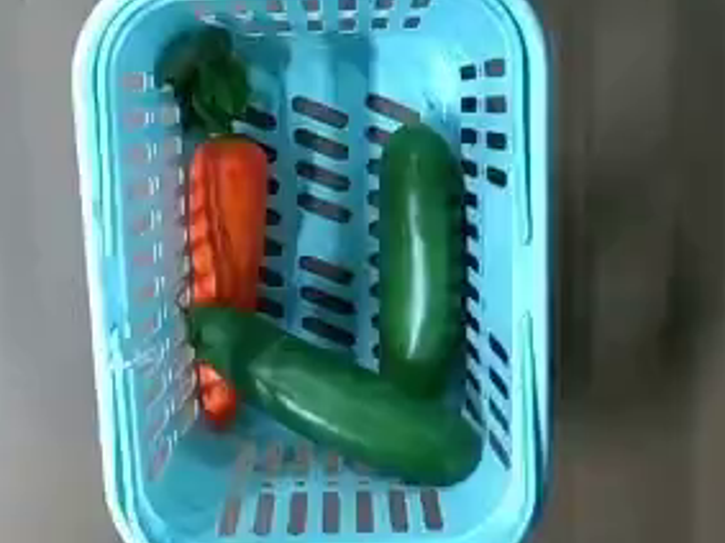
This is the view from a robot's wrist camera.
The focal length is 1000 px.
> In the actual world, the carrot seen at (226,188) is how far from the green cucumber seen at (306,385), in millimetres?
roughly 114 millimetres
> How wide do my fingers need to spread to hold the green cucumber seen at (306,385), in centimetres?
roughly 4.7 centimetres
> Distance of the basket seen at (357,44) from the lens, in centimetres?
roughly 55.6 centimetres
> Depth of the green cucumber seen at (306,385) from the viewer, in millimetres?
roughly 513 millimetres
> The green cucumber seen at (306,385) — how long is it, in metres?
roughly 0.165 metres
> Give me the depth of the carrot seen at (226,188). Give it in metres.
roughly 0.532 metres
